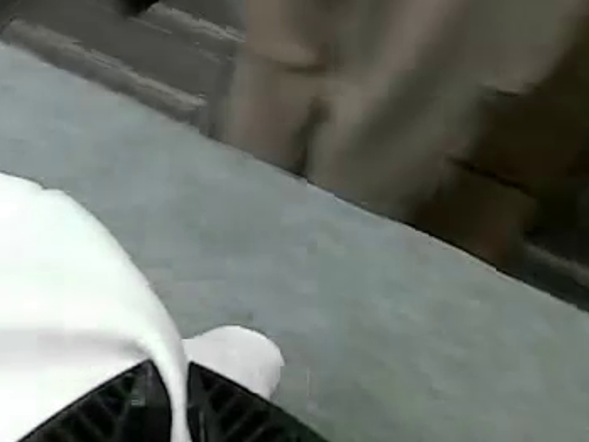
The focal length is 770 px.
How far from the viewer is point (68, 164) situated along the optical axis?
1.658 ft

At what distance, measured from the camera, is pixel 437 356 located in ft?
1.457

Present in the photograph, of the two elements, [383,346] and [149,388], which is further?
[383,346]

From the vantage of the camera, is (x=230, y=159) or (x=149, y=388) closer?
(x=149, y=388)

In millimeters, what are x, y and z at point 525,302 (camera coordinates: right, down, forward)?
(135, 49, 472)

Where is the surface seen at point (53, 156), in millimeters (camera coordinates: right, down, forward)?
(-163, -44, 508)

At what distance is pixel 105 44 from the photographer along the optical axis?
1.533m

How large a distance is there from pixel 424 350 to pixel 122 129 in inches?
9.93

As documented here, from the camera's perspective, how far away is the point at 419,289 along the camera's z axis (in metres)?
0.471

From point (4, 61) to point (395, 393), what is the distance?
14.60 inches

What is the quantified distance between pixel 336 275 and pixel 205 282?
8.0 centimetres

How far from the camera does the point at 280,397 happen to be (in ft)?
1.373

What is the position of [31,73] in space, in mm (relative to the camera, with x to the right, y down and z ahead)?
(-194, -109, 555)

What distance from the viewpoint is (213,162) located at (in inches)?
20.44

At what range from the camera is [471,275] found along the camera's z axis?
48.1 cm

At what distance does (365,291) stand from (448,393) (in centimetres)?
7.6

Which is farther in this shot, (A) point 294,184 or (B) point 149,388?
(A) point 294,184

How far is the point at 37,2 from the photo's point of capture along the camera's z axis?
1.598 meters

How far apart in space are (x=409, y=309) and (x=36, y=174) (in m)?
0.255

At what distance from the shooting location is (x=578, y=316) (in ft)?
1.543

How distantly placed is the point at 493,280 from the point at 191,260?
0.183 metres
